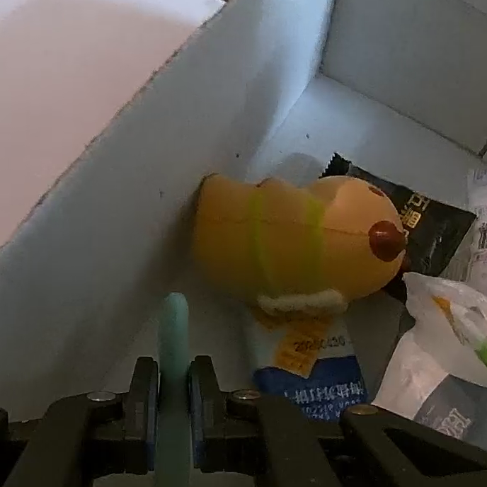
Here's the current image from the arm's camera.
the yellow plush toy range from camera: 16.9 cm.
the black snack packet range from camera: 19.4 cm.
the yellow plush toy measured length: 7.4 cm.
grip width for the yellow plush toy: 4.2 cm.
